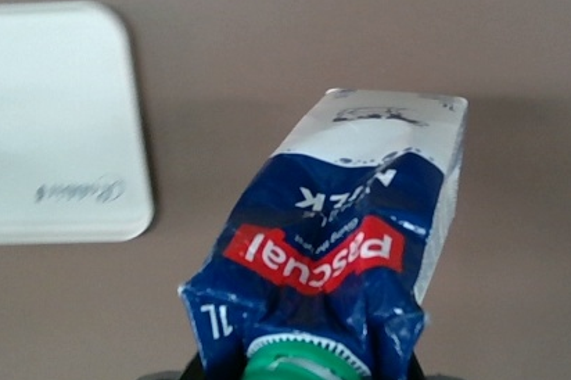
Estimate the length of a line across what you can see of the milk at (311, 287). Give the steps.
Real span ≈ 5.3 cm
Edge pixels: (207, 261), (424, 315)
Span in the image = √((424 − 207)² + (315 − 261)²) = 224 px
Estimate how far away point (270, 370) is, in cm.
11.5
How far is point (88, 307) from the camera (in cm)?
54.7
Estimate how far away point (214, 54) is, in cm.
46.6
